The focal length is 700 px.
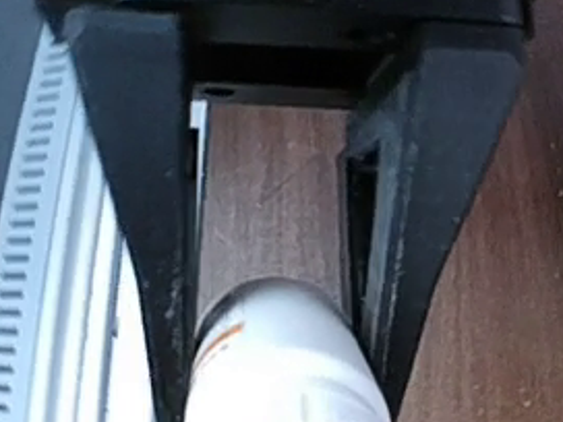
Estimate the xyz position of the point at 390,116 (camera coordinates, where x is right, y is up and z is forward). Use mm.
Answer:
(20, 17, 126)

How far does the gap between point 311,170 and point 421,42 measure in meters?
0.261

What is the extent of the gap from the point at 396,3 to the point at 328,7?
0.012 metres

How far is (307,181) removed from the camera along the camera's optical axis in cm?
37.4

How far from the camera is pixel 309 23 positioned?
0.118 m

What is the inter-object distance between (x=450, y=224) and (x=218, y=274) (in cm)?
25.2

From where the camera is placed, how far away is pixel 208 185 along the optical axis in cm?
38.5

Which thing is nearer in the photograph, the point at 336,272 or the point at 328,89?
the point at 328,89

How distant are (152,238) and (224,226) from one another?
25.8cm

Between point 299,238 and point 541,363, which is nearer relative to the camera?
point 541,363

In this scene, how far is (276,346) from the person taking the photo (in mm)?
106

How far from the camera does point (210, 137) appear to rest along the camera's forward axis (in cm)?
39.8

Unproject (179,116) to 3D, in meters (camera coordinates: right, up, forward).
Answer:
(-0.016, 0.015, 0.112)

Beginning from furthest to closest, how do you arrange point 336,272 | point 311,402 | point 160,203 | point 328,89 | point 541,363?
point 336,272 → point 541,363 → point 328,89 → point 160,203 → point 311,402

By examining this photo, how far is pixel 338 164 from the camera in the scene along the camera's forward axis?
373 millimetres

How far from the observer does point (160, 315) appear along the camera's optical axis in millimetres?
119

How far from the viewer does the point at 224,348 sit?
113 mm

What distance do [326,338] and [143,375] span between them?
0.255m

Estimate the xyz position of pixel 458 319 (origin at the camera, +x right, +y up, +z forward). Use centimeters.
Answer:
(8.4, -5.3, 32.6)

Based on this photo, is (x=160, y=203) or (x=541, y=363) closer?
(x=160, y=203)

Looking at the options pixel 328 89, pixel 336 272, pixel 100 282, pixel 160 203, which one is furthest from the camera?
pixel 100 282

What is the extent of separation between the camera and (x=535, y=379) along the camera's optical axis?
30.6 cm

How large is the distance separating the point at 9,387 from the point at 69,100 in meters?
0.183
